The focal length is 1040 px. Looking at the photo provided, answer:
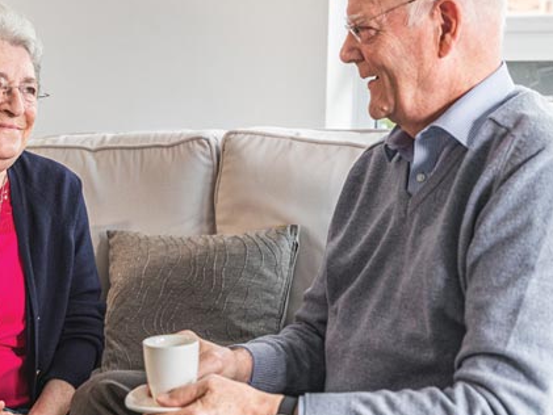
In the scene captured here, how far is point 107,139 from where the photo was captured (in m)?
2.40

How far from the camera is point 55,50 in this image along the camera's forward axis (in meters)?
3.04

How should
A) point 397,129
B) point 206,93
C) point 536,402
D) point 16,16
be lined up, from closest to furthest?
point 536,402, point 397,129, point 16,16, point 206,93

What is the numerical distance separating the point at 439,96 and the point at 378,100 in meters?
0.09

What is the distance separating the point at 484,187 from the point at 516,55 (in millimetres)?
1534

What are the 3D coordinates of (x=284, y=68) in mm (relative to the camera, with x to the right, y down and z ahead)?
(20, -369, 2807)

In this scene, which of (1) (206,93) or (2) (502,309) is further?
(1) (206,93)

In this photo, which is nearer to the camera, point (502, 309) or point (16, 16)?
point (502, 309)

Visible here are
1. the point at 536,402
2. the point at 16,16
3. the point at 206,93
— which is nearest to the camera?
the point at 536,402

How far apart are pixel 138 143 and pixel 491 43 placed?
1059 millimetres

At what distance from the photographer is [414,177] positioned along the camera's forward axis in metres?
1.49

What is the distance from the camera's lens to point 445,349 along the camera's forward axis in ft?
4.51

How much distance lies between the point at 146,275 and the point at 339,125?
104 centimetres

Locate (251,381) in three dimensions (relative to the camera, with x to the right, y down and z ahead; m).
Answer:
(-0.04, 0.27, 1.59)

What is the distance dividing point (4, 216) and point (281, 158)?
59cm

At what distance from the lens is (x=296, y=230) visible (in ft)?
6.86

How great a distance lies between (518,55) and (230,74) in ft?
2.50

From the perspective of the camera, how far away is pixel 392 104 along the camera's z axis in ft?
4.95

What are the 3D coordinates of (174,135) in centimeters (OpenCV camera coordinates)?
(-23, -16, 234)

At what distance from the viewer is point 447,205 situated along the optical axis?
4.55ft

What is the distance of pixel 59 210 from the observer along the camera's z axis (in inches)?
77.1

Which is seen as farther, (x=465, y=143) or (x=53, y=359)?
(x=53, y=359)

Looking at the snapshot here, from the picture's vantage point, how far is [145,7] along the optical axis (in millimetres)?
2937
